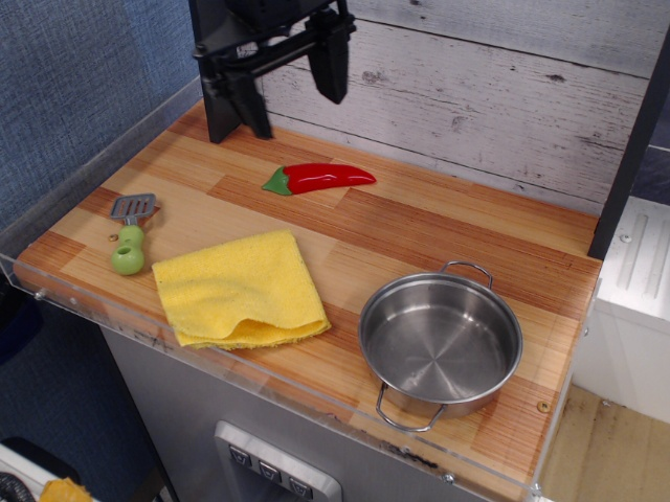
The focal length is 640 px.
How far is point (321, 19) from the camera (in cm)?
38.0
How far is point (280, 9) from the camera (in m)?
0.353
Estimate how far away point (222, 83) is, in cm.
36.5
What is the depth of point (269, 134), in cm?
39.3
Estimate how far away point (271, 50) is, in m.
0.376
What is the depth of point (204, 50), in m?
0.351
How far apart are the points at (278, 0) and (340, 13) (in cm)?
5.0
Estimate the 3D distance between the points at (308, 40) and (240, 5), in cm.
4.5
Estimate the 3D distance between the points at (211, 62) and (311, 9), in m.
0.065
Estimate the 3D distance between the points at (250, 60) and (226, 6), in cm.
3.7
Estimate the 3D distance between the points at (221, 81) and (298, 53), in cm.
5.2
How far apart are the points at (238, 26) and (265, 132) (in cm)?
6.3
